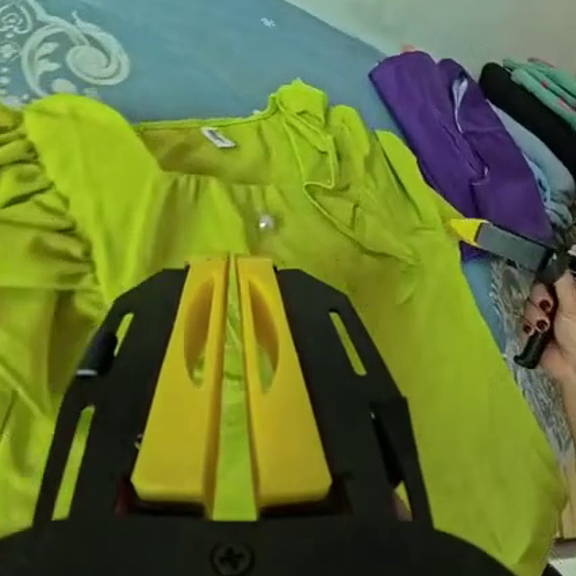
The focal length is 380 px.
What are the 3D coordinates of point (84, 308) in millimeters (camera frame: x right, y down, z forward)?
(-107, 12, 182)

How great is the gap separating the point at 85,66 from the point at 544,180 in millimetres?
871

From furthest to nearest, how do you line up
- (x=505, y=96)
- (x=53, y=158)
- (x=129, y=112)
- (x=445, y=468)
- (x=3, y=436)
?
(x=505, y=96)
(x=445, y=468)
(x=129, y=112)
(x=53, y=158)
(x=3, y=436)

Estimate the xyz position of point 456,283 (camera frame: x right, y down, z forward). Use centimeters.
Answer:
(21.7, -0.5, 46.8)

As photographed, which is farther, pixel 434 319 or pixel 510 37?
pixel 510 37

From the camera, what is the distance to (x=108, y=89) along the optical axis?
10.95 inches

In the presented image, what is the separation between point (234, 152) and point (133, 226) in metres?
0.169

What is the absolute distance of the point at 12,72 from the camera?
0.224 meters

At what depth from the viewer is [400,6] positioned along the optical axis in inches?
27.55

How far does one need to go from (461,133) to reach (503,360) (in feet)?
1.322

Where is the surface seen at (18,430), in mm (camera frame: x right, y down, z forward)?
(-120, 67, 138)

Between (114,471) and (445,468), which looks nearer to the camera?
(114,471)

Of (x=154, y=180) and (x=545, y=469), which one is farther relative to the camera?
(x=545, y=469)

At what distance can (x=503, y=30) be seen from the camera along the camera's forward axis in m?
0.845

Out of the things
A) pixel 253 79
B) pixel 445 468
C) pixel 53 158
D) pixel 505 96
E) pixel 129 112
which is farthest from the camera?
pixel 505 96

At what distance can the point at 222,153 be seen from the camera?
32.2 centimetres

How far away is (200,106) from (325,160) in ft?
0.474

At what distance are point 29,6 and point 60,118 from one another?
23.0 cm

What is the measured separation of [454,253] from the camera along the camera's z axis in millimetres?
483

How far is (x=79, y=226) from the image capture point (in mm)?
182

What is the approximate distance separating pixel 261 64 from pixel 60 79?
0.877 feet

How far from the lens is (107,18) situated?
310 millimetres

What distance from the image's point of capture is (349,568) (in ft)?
0.160
